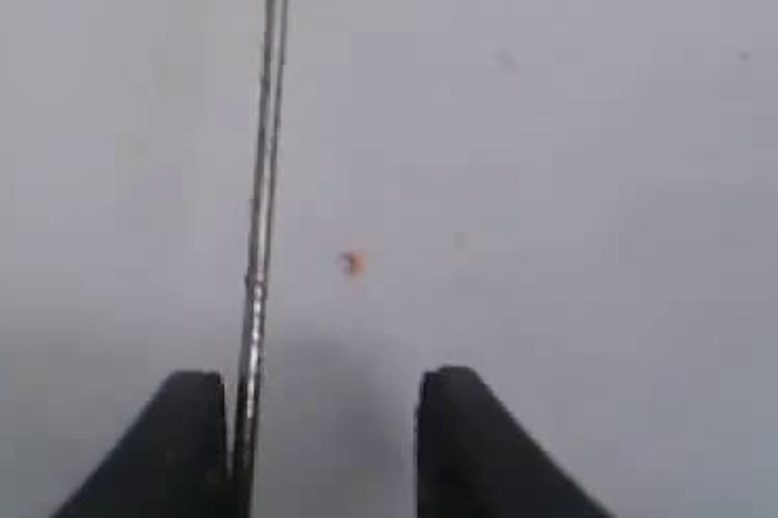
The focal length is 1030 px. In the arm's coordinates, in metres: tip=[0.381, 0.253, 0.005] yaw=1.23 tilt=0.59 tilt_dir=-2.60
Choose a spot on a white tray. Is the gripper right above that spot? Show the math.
White tray: at (636, 110)
Going straight down, the gripper lands at: (398, 408)
Offset right in the picture ≈ 0.030 m
Offset up in the picture ≈ 0.041 m
Picture right, in the arm's axes = (cos(yaw), sin(yaw)) = (cos(1.23), sin(1.23)) = (0.334, 0.942)
Picture up, in the arm's axes = (-sin(yaw), cos(yaw)) = (-0.942, 0.334)
Move = offset right * picture right + offset up * picture up = 0.030 * (0.334, 0.942) + 0.041 * (-0.942, 0.334) = (-0.029, 0.042) m
Target = tip + move = (0.381, 0.253) + (-0.029, 0.042) = (0.352, 0.295) m
Distance to move = sqrt((-0.029)^2 + 0.042^2) = 0.051 m
Lined up (within 0.02 m)? 0.051 >= 0.02, so no
